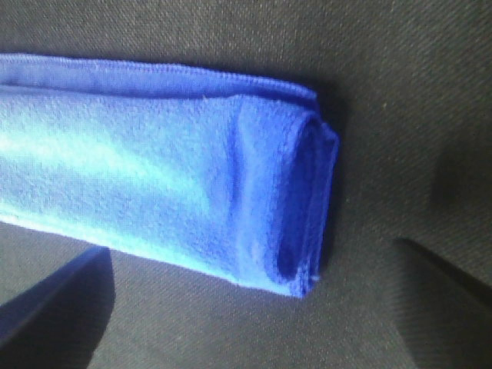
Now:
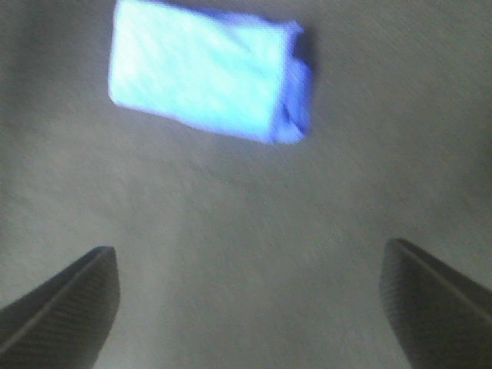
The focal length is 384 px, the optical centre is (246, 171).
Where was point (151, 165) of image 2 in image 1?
hidden
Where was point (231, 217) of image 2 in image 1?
out of view
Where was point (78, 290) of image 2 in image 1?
on the gripper
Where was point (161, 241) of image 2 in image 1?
out of view
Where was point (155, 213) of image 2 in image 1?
out of view
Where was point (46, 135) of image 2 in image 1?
out of view
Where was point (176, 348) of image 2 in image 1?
out of view
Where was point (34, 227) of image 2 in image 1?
out of view
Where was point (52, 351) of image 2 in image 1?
on the gripper
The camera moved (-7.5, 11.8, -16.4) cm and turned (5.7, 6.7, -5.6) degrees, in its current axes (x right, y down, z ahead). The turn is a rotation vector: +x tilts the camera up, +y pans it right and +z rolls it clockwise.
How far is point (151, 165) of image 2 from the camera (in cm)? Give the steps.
Match in image 1: hidden, so can't triangulate
Depth ~ 38.7 cm
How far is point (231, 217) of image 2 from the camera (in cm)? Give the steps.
Match in image 1: out of view, so can't triangulate
Depth ~ 36.9 cm
